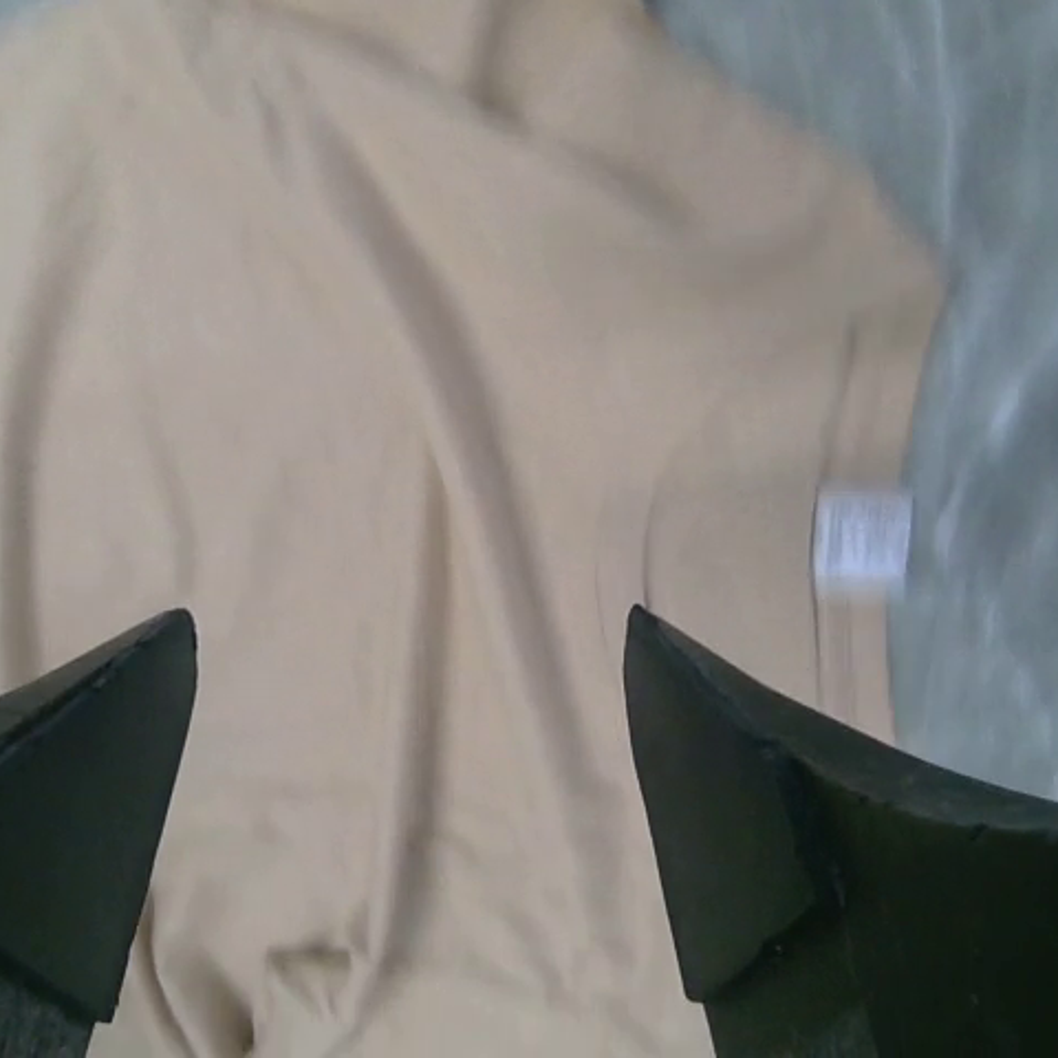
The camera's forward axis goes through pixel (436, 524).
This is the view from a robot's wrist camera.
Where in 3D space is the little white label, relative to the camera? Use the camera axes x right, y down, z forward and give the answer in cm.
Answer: (14.9, 0.1, 30.1)
